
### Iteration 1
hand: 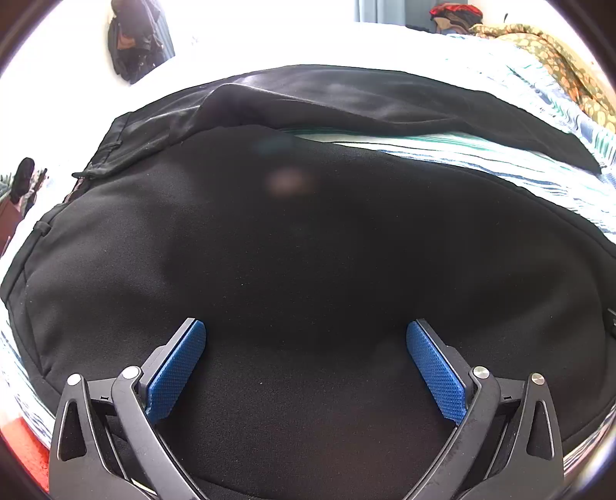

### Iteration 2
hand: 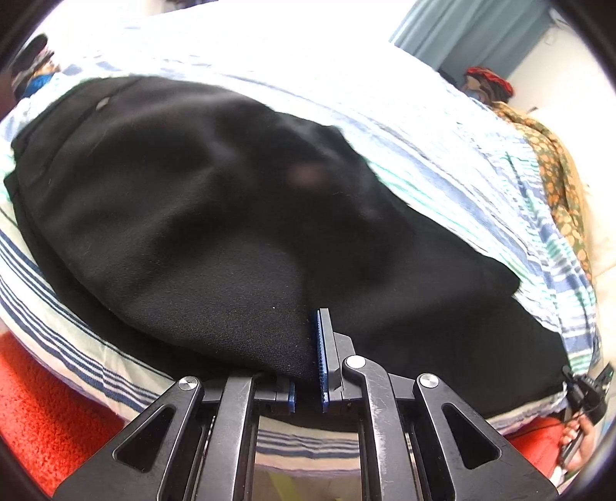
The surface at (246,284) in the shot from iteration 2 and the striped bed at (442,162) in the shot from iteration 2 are 42.8 cm apart.
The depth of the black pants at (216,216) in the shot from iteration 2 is 11.7 cm.
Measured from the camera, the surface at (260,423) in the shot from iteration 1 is 7.9 cm away.
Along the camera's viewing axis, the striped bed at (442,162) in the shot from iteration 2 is 36.5 cm out.
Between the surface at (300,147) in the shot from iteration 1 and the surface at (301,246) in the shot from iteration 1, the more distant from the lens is the surface at (300,147) in the shot from iteration 1.
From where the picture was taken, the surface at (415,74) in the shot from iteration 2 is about 79.9 cm away.
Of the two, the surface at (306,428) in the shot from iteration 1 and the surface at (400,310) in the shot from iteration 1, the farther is the surface at (400,310) in the shot from iteration 1.
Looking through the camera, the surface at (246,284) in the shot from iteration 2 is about 10.4 cm away.
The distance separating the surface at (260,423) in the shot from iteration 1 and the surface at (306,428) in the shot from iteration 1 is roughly 1.9 cm.
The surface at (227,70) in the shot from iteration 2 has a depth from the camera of 26.4 cm.
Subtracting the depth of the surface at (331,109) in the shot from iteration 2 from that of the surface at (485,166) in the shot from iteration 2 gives 24.0 cm.
